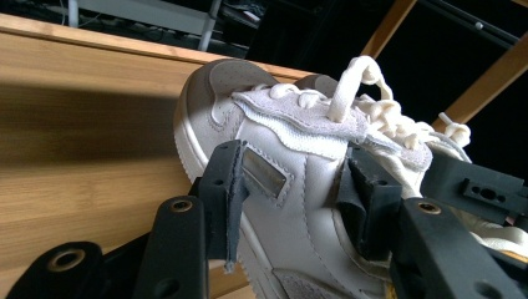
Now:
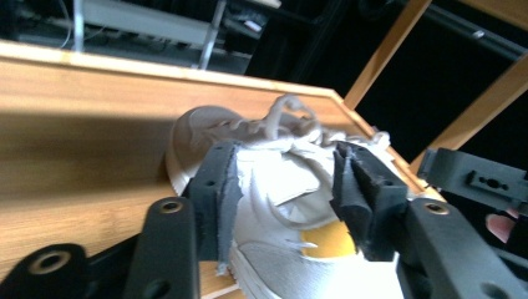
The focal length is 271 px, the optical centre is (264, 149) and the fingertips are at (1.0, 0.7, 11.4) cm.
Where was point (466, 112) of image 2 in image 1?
[466, 94]
